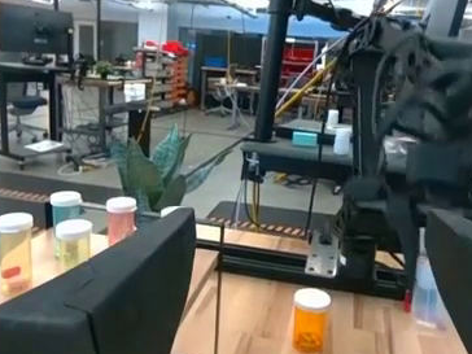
lateral correction for the white cap at 13,222: 22cm left
